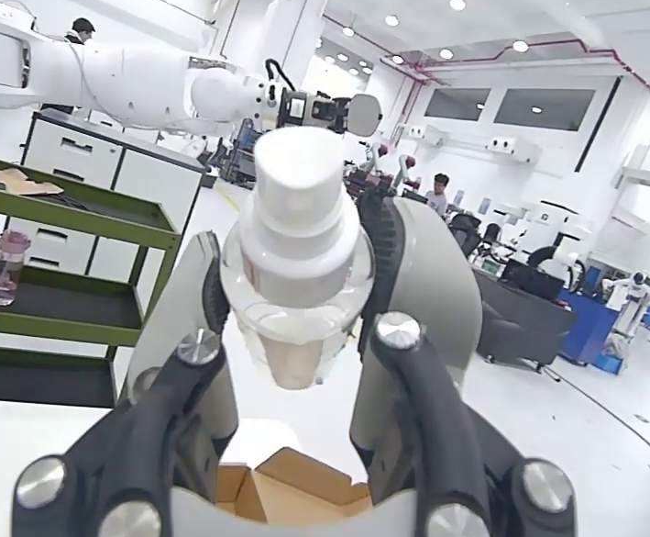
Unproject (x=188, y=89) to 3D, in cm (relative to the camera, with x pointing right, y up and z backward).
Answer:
(-18.9, 24.4, -57.8)

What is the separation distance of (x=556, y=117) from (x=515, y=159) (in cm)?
83.5

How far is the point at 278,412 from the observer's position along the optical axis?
1951 mm

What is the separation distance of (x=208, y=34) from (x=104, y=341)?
6906 mm

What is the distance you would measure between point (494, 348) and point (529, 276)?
0.654 metres

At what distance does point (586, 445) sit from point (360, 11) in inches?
250.90

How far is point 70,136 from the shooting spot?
5.455 feet

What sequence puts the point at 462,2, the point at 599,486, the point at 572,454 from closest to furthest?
the point at 599,486
the point at 572,454
the point at 462,2

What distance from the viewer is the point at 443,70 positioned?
23.492 ft

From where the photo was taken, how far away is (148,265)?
1621mm

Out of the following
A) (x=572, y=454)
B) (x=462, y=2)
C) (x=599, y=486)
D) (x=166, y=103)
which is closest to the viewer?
(x=166, y=103)

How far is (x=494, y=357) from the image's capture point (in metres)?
3.514

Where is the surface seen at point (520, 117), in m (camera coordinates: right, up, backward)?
(3.033, 2.356, -6.663)

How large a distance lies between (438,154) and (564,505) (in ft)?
25.378

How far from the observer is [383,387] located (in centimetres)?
8.9

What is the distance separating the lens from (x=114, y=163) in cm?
175.4

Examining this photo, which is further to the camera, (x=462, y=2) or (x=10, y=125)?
(x=462, y=2)

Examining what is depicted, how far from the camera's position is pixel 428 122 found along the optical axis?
288.32 inches

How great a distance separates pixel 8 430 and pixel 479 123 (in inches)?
294.38

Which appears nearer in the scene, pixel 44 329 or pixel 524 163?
pixel 44 329

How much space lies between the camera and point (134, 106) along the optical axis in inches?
22.42

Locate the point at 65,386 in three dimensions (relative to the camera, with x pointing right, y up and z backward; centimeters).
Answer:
(-84.6, -38.4, -141.9)

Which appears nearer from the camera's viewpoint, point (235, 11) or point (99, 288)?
point (99, 288)
